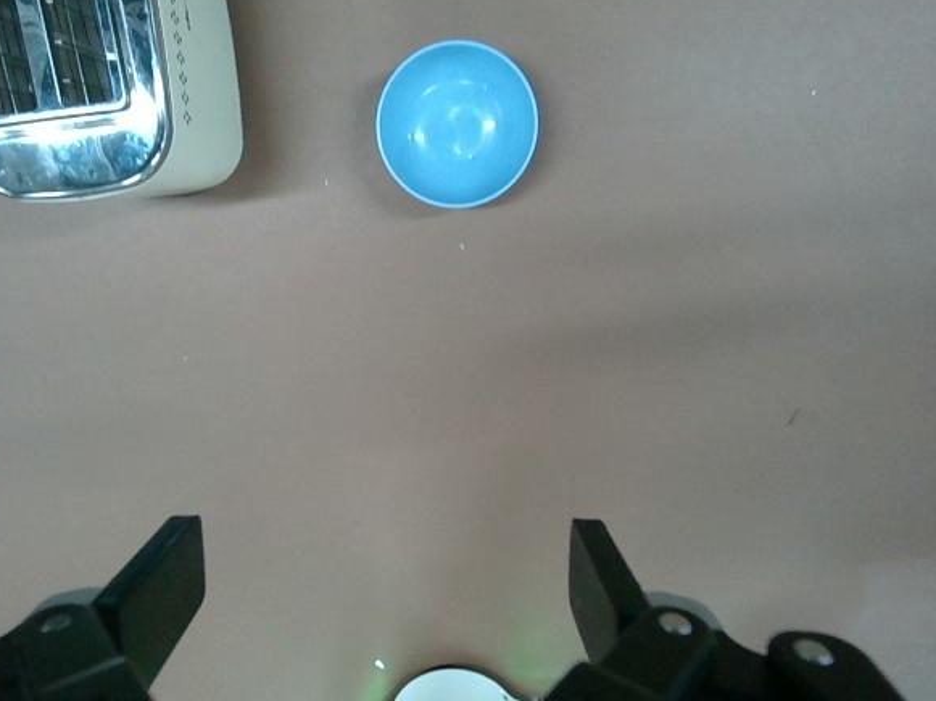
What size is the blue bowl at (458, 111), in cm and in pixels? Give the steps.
Real size ≈ 13.7 cm
Edges: (456, 41), (456, 207)
Size in pixels = 207 − 41 = 166 px
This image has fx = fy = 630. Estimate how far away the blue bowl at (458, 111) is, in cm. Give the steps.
Depth = focal length × real size ÷ size in pixels = 630 × 13.7 ÷ 166 = 52.0 cm
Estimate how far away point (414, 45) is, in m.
0.56
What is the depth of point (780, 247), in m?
0.59
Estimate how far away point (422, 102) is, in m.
0.55
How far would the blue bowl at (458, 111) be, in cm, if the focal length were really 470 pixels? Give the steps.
Depth = focal length × real size ÷ size in pixels = 470 × 13.7 ÷ 166 = 38.8 cm
